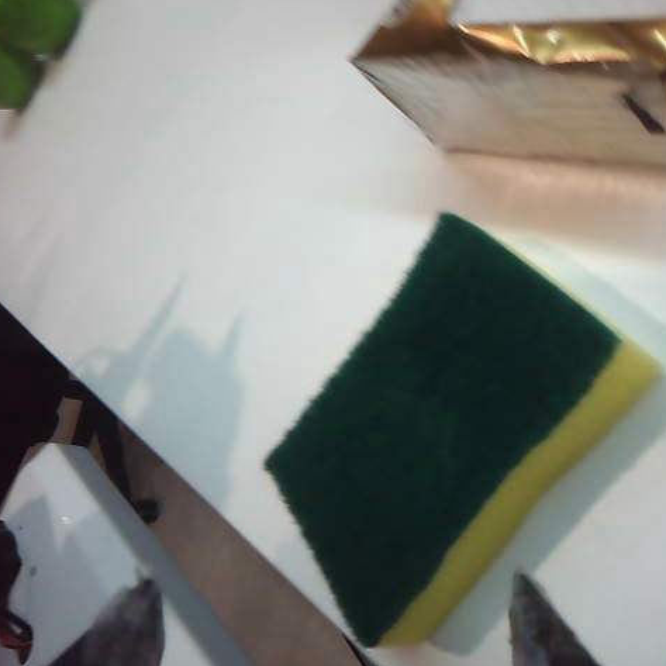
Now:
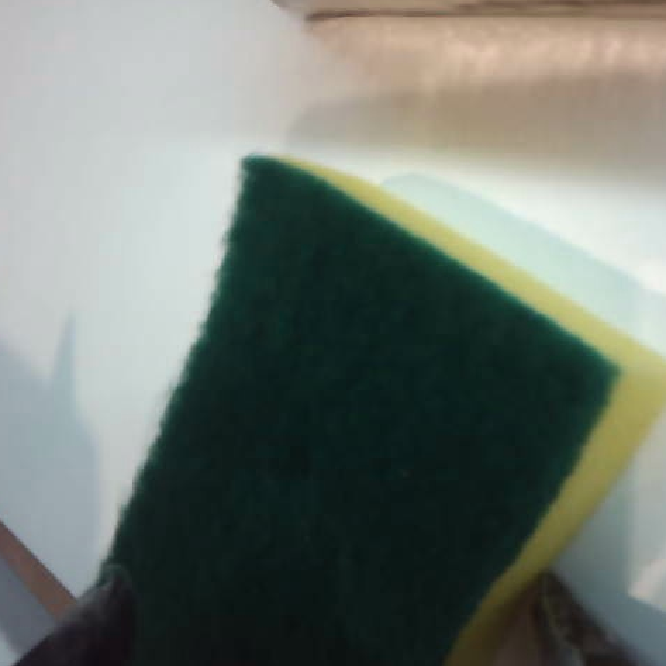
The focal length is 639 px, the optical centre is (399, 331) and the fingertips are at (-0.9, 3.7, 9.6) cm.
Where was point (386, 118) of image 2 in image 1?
[485, 209]
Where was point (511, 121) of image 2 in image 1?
[552, 215]
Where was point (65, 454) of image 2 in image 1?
[218, 402]
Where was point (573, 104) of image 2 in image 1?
[586, 209]
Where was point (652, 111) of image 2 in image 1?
[628, 216]
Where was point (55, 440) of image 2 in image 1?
[212, 393]
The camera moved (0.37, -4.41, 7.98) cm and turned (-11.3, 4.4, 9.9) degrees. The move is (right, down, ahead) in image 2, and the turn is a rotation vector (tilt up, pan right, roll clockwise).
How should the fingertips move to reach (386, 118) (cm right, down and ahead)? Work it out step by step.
Match in image 1: (485, 209)
Lens distortion: small
Corrected for the turn = (485, 209) rotated by (11.3, -4.4, -9.9) degrees = (405, 63)
Parallax in y = 63 − 118 = -55 px
Pixels from centre = 63 − 331 = -268 px
Depth = (focal length × move down − pixels from centre × move ahead) ÷ parallax = (639 × (-4.41) − (-268) × 7.98) ÷ (-55) = (-2817.99 − (-2138.64)) ÷ (-55) = -679.35 ÷ (-55) = 12.4 cm
Right of the camera = (x − centre x) × depth ÷ focal length = (386 − 399) × 12.4 ÷ 639 = -0.3 cm
Down from the camera = (y − centre y) × depth ÷ focal length = (118 − 331) × 12.4 ÷ 639 = -4.1 cm
From the fingertips = (right, down, depth) − fingertips = (-0.3, -4.1, 12.4) − (-0.9, 3.7, 9.6) = (0.6, -7.8, 2.8) cm
If I closed now, would that point be between the fingertips? no
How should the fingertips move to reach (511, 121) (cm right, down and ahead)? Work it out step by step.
Match in image 1: (552, 215)
Lens distortion: small
Corrected for the turn = (552, 215) rotated by (11.3, -4.4, -9.9) degrees = (474, 59)
Parallax in y = 59 − 121 = -62 px
Pixels from centre = 59 − 331 = -272 px
Depth = (focal length × move down − pixels from centre × move ahead) ÷ parallax = (639 × (-4.41) − (-272) × 7.98) ÷ (-62) = (-2817.99 − (-2170.56)) ÷ (-62) = -647.43 ÷ (-62) = 10.4 cm
Right of the camera = (x − centre x) × depth ÷ focal length = (511 − 399) × 10.4 ÷ 639 = 1.8 cm
Down from the camera = (y − centre y) × depth ÷ focal length = (121 − 331) × 10.4 ÷ 639 = -3.4 cm
From the fingertips = (right, down, depth) − fingertips = (1.8, -3.4, 10.4) − (-0.9, 3.7, 9.6) = (2.7, -7.1, 0.8) cm
If I closed now, would that point be between the fingertips? no
